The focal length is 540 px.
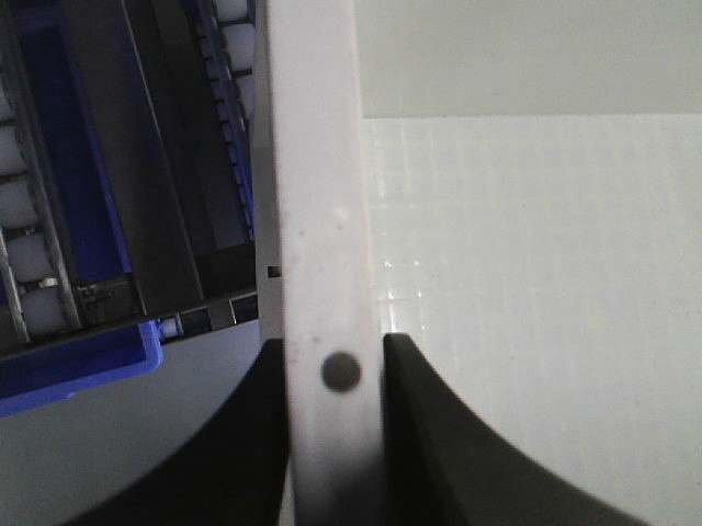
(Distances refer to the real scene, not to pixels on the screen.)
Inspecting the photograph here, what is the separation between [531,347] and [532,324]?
0.013 meters

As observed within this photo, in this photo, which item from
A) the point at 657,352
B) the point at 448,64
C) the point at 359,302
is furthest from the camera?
the point at 657,352

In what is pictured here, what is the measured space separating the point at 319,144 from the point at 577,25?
183 mm

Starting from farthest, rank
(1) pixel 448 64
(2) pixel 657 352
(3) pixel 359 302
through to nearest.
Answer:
1. (2) pixel 657 352
2. (1) pixel 448 64
3. (3) pixel 359 302

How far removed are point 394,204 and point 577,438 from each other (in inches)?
6.48

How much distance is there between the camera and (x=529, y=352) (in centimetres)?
30.5

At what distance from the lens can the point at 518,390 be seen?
0.300m

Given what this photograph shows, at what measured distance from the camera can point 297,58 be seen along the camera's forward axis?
10.1cm

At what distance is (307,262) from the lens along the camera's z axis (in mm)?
92

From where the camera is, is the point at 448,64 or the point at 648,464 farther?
the point at 648,464

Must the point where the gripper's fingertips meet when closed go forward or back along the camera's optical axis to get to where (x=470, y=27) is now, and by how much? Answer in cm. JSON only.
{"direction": "forward", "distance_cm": 9.5}

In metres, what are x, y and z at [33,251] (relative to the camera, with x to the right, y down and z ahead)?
(-0.175, 0.005, 0.312)

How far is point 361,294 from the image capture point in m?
0.090

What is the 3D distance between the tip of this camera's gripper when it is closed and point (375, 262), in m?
0.185

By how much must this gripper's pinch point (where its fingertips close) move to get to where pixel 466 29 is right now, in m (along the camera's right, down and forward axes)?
(0.051, -0.115, 0.094)

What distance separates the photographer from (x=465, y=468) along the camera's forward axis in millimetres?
72

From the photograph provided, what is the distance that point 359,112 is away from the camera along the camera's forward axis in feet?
0.324

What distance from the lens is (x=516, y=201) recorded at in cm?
32.0

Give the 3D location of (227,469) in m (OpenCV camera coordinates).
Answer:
(-0.014, 0.029, 0.070)

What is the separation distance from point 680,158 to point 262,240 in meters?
0.292

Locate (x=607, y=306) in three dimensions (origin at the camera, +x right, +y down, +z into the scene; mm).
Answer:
(158, 37, 318)

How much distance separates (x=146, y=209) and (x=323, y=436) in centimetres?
27.5

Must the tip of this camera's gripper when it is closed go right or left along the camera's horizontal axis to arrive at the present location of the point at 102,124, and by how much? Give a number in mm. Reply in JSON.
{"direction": "left", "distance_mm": 151}

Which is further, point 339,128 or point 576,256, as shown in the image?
point 576,256

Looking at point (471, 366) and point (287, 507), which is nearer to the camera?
point (287, 507)

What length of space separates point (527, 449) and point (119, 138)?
30.1 centimetres

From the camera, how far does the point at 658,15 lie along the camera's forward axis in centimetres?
23.4
